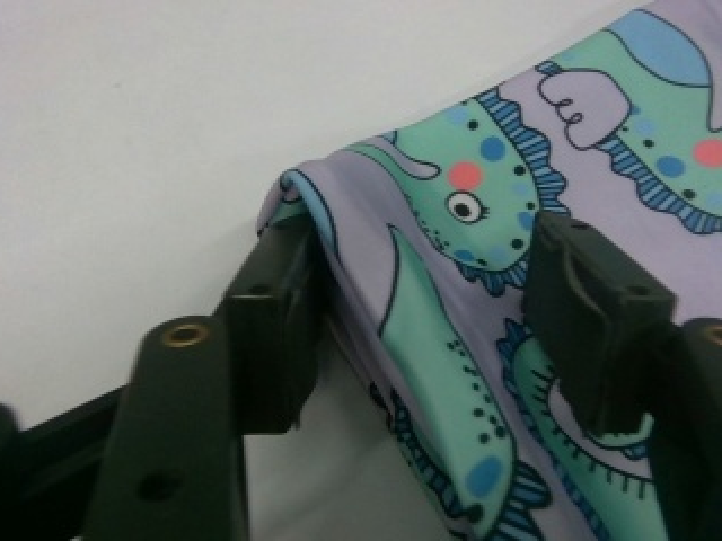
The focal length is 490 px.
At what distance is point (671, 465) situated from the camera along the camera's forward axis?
6.0cm

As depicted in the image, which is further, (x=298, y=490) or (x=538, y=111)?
(x=538, y=111)

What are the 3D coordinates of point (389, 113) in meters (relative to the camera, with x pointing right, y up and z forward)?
(0.008, 0.042, 0.132)

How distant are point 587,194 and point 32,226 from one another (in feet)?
0.426

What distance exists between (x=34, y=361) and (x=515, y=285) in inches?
3.87

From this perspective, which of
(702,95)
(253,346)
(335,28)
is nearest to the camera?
(253,346)

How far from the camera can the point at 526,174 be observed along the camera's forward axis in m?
0.115

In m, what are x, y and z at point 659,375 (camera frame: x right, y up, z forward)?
(0.041, -0.014, 0.064)

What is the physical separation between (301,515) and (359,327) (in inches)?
1.48

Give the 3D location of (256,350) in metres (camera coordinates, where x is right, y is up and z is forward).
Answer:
(-0.015, -0.011, 0.070)

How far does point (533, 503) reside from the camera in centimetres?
7.2

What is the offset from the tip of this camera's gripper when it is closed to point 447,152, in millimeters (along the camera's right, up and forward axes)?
(4, 30, 6)

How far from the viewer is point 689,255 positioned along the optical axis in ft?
0.343

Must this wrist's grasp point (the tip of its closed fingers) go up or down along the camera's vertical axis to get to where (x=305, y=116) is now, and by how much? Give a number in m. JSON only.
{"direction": "up", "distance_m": 0.043}

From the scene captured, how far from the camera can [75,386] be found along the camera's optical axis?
10.1 centimetres

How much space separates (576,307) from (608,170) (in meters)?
0.059

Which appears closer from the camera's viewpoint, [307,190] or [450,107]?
[307,190]

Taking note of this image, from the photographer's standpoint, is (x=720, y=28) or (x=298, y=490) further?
(x=720, y=28)

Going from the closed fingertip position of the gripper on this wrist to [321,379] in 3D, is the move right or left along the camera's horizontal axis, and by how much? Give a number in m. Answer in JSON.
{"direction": "left", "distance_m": 0.025}

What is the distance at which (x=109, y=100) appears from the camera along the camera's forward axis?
0.134 meters

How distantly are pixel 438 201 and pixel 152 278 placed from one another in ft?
0.216

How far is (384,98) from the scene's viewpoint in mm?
134

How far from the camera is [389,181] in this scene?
9.8 centimetres

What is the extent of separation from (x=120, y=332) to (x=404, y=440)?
63mm

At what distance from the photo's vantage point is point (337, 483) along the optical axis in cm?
9.2

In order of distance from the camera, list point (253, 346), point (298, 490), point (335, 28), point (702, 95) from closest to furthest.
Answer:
point (253, 346), point (298, 490), point (702, 95), point (335, 28)

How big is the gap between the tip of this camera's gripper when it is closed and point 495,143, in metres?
0.037
